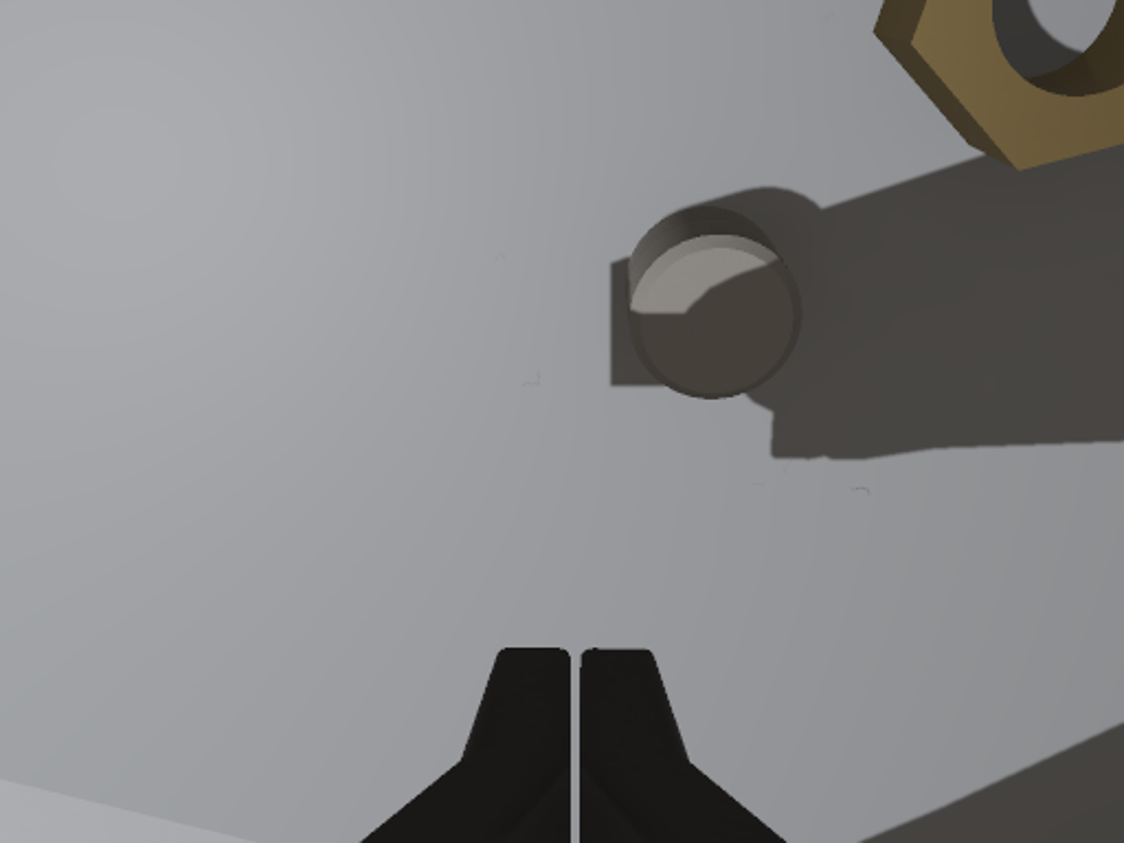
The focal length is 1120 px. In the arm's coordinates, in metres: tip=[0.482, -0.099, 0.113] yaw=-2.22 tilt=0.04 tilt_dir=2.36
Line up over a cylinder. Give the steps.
Cylinder: pixel (710, 304)
Spot straight below the gripper: (578, 426)
Offset right in the image ≈ 0.018 m
Offset up in the image ≈ 0.028 m
Image right, in the arm's axes = (cos(yaw), sin(yaw)) = (cos(-2.22), sin(-2.22)) = (-0.605, -0.797)
Image up, in the arm's axes = (-sin(yaw), cos(yaw)) = (0.797, -0.605)
Move = offset right × image right + offset up × image up = 0.018 × (-0.605, -0.797) + 0.028 × (0.797, -0.605) = (0.011, -0.031) m
New position = tip + move = (0.482, -0.099) + (0.011, -0.031) = (0.493, -0.130) m
Length of the move = √(0.011² + (-0.031)²) = 0.033 m
Lined up to begin with (within 0.02 m)? 0.033 ≥ 0.02, so no
